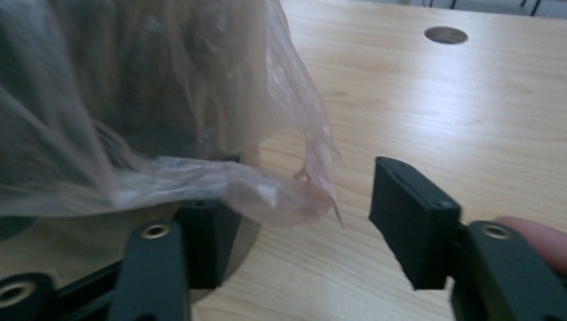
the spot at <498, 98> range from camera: 27.1cm
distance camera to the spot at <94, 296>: 6.4cm
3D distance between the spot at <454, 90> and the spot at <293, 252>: 22.8cm
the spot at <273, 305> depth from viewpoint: 16.1cm
